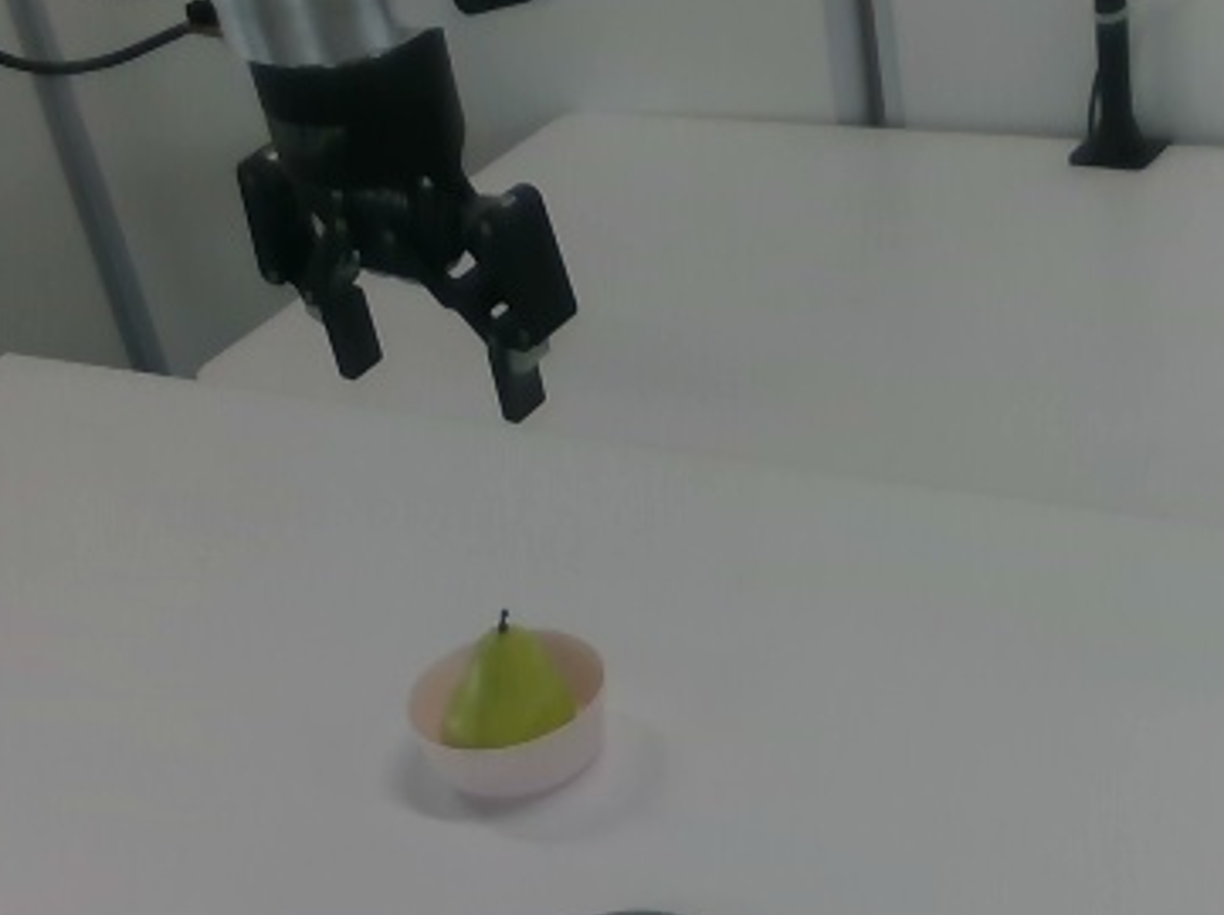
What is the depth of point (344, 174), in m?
0.79
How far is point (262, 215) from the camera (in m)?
0.87
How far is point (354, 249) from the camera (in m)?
0.85
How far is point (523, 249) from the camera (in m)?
0.82
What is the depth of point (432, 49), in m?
0.79
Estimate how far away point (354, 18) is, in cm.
75.1
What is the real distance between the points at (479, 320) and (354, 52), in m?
0.12
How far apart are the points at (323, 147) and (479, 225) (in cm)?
6.5
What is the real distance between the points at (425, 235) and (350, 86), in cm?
7.3
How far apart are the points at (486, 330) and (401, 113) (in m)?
0.10
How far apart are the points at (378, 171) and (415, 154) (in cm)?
1.6
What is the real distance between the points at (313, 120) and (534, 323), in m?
0.11
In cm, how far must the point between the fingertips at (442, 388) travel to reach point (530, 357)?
6.1
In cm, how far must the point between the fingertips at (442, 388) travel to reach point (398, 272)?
6.6
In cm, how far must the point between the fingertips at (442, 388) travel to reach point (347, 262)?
6.7
